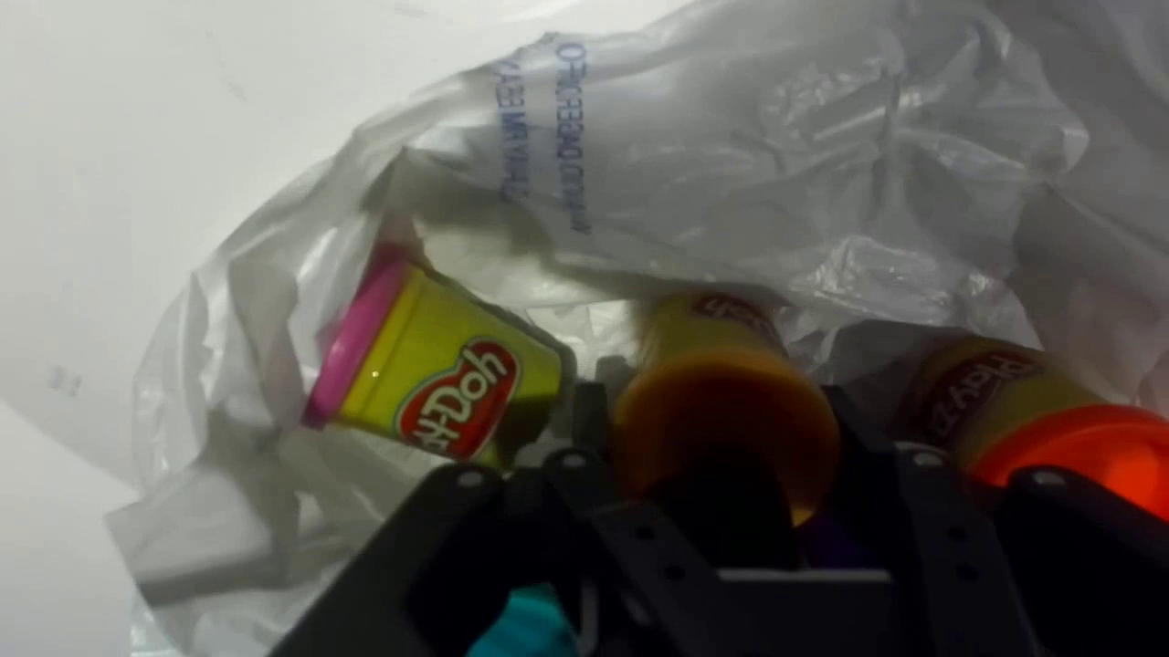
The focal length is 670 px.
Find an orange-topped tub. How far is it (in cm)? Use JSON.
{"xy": [712, 370], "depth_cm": 13.9}
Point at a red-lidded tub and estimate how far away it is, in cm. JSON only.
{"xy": [1023, 414], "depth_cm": 15.4}
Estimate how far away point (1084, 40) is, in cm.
15.2
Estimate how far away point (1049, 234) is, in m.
0.16
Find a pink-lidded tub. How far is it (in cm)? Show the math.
Location: (434, 370)
Opposite edges: (338, 326), (530, 438)
Span in pixels = √((530 - 338)² + (438 - 326)²) = 222 px
Real span ≈ 5.5 cm
Distance from the camera = focal length · real span / span in pixels = 670 · 5.5 / 222 = 16.6 cm
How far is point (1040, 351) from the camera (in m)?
0.17
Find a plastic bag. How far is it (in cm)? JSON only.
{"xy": [703, 155], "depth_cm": 14.7}
